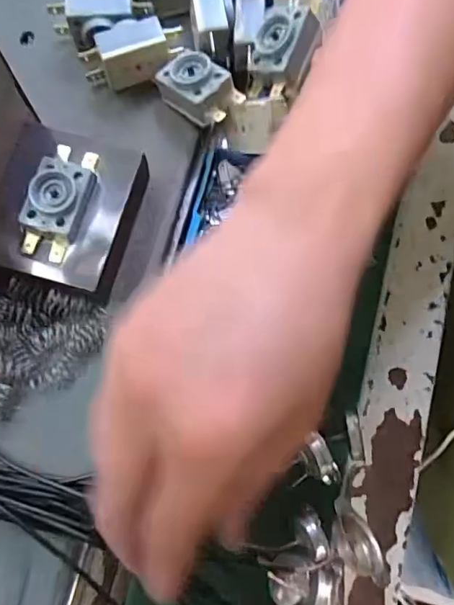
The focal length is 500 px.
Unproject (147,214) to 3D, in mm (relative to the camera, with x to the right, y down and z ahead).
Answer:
(-45, -50, 284)

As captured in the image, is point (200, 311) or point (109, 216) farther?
point (109, 216)

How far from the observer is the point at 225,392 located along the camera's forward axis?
15.0 centimetres

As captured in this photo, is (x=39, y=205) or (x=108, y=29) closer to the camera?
(x=39, y=205)

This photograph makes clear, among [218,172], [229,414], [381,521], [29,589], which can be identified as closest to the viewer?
[229,414]

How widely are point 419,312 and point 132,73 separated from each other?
220 mm

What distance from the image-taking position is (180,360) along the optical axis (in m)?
0.156

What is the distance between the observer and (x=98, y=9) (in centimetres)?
28.1

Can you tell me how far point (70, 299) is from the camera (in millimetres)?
255

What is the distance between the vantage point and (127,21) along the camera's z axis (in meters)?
0.280

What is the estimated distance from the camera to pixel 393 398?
0.291 meters

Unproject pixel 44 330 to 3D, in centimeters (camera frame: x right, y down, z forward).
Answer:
(-9.5, 1.5, 25.5)

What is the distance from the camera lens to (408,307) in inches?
12.06

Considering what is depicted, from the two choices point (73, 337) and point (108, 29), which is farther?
point (108, 29)

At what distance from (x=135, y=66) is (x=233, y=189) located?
0.287 feet

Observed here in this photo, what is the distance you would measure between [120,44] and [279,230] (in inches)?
6.83

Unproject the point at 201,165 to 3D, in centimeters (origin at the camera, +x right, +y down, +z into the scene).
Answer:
(-1.5, -8.0, 29.5)

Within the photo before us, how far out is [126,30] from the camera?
278mm

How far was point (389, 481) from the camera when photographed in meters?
0.279

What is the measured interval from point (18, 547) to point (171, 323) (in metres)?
0.155

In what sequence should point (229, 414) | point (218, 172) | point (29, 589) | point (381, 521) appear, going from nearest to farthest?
point (229, 414) < point (29, 589) < point (381, 521) < point (218, 172)

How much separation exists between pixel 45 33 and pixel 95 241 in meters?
0.151

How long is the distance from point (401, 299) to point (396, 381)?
5.0cm
